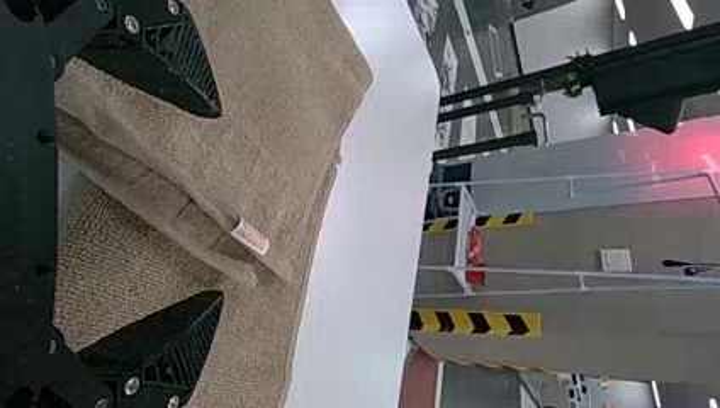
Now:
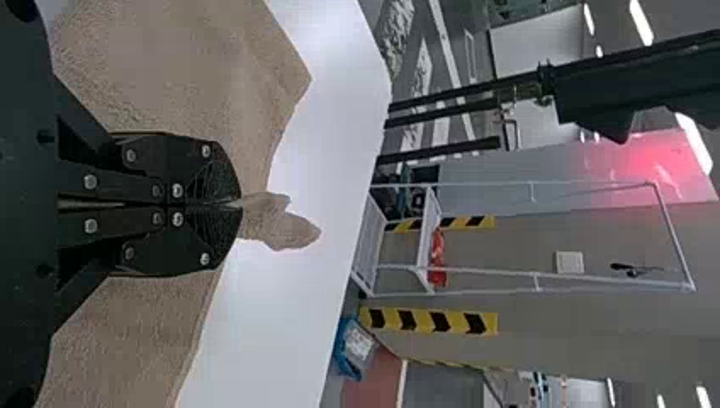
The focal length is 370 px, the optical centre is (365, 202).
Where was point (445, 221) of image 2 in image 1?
[481, 220]
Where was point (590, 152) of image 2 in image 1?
[632, 143]
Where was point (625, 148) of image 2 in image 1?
[672, 138]
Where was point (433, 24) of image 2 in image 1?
[457, 20]
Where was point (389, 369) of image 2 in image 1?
[426, 371]
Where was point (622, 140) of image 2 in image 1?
[670, 129]
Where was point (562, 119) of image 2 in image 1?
[605, 111]
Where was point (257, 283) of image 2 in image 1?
[338, 293]
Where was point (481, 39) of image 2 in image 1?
[505, 33]
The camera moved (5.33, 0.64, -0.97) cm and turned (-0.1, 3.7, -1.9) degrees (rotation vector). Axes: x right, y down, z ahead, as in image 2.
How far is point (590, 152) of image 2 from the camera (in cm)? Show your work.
In image 1: (632, 143)
Lens distortion: small
With the camera's turn undone = (632, 143) rotated by (0.1, -3.7, 1.9) degrees = (599, 153)
Shift in x = 599 − 590 = 9 px, too small to triangulate
Depth ≈ 226.0 cm
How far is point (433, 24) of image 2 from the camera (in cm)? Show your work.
In image 1: (457, 20)
Lens distortion: small
With the camera's turn undone = (457, 20) rotated by (0.1, -3.7, 1.9) degrees = (438, 25)
Shift in x = 438 − 433 = 5 px, too small to triangulate
Depth ≈ 447.9 cm
